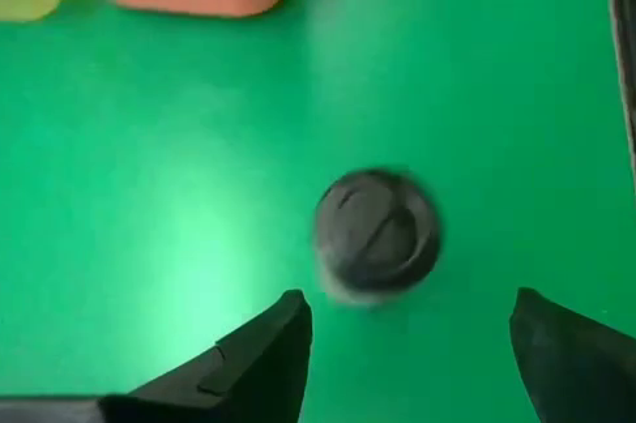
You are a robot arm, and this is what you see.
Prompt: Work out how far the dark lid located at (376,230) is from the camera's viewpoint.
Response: ~13.4 centimeters.

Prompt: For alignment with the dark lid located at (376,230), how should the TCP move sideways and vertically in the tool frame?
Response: 0.8 centimeters to the left and 1.2 centimeters up.

